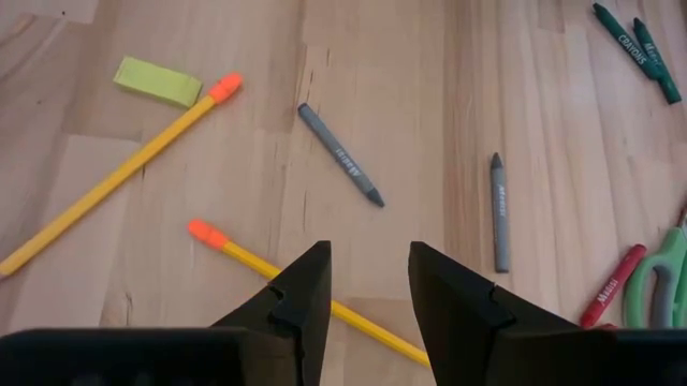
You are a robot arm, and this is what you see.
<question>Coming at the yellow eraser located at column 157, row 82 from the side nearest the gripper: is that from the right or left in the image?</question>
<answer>right</answer>
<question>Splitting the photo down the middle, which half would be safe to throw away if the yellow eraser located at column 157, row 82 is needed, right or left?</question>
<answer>right</answer>
